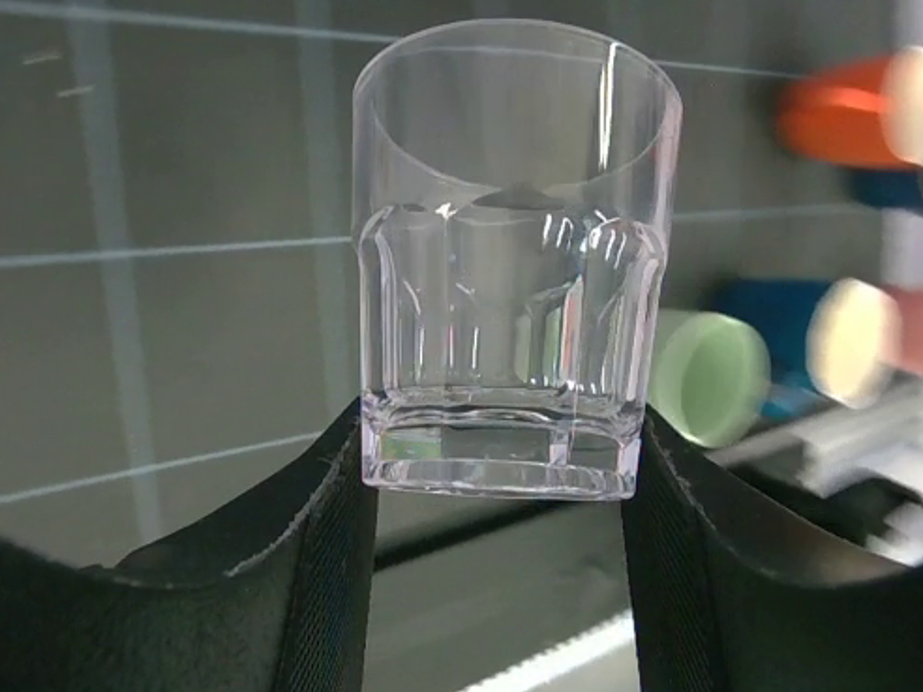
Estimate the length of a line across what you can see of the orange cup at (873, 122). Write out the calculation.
True span ≈ 7.9 cm
Opposite edges: (872, 168), (875, 59)
Span in pixels = √((875 − 872)² + (168 − 59)²) = 109 px
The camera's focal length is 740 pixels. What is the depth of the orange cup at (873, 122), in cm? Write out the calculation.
Depth = focal length × true span / span in pixels = 740 × 7.9 / 109 = 53.6 cm
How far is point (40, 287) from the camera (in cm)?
33.2
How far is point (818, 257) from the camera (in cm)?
63.7
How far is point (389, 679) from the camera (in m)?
0.458
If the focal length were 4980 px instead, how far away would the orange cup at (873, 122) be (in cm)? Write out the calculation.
Depth = focal length × true span / span in pixels = 4980 × 7.9 / 109 = 360.9 cm
